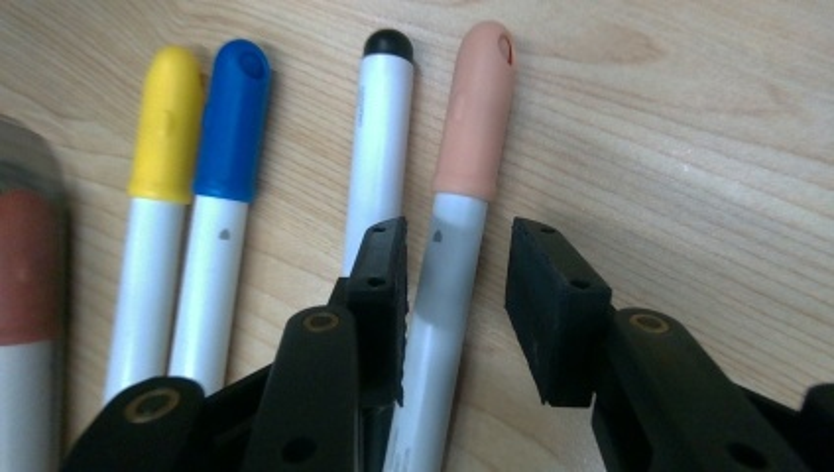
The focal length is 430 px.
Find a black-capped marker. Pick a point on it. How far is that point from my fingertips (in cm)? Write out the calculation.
Where the fingertips would meet: pixel (450, 260), depth ~ 11.2 cm
Black-capped marker: pixel (382, 126), depth ~ 11.5 cm
Forward = object depth - fingertip depth = 11.5 - 11.2 = 0.3 cm
Right of the fingertips ~ -1.8 cm
Down from the fingertips ~ -3.6 cm
Distance = sqrt(forward**2 + right**2 + down**2) = sqrt(0.3**2 + (-1.8)**2 + (-3.6)**2) = 4.0 cm
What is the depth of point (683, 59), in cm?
11.5
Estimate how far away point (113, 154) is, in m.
0.145
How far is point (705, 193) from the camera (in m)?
0.113
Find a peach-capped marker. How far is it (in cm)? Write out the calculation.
Location: (473, 126)
Opposite edges: (428, 244), (477, 252)
Apparent size = sqrt((477 - 428)**2 + (252 - 244)**2) = 50 px
Real size ~ 1.3 cm
Depth = focal length * real size / apparent size = 430 * 1.3 / 50 = 11.2 cm
